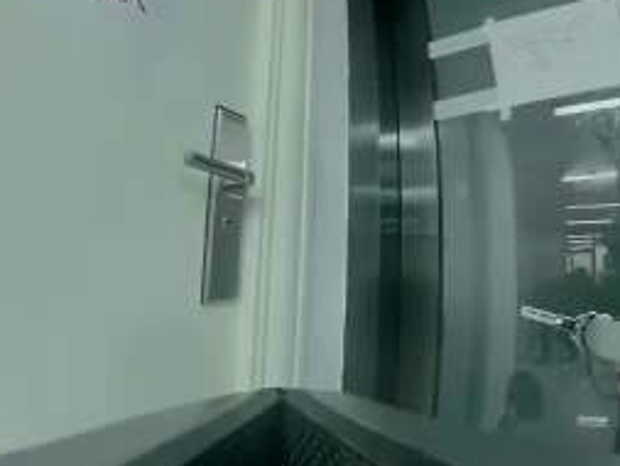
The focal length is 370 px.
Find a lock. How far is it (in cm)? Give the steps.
Pixel: (221, 236)
Edges: (218, 106), (231, 299)
Apparent size = √((231 - 218)² + (299 - 106)²) = 193 px
Actual size ≈ 33.0 cm
Depth = focal length × actual size / apparent size = 370 × 33.0 / 193 = 63.3 cm
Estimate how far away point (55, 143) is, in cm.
41.3
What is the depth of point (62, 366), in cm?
39.0
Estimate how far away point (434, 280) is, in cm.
81.5
